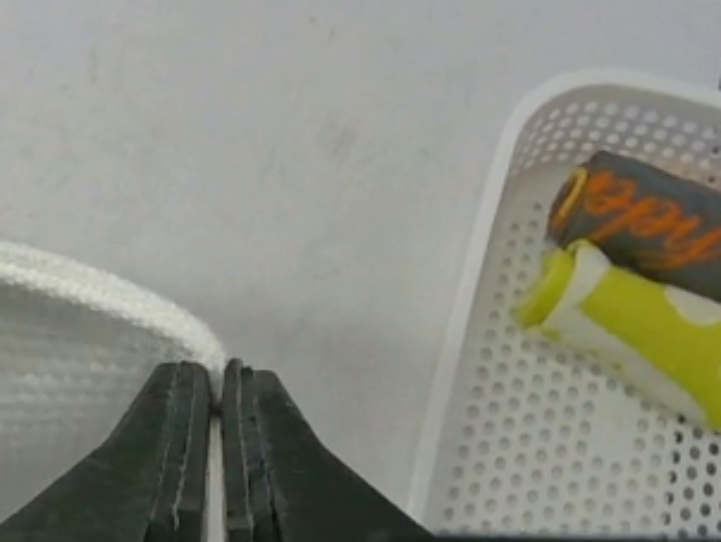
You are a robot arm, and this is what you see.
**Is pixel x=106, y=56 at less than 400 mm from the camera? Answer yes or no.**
No

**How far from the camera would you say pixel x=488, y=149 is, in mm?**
616 mm

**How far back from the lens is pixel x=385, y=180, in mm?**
594 mm

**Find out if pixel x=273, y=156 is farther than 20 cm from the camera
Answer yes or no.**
Yes

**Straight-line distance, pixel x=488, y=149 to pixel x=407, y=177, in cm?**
5.8 cm

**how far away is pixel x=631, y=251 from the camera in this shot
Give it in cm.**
55.9 cm

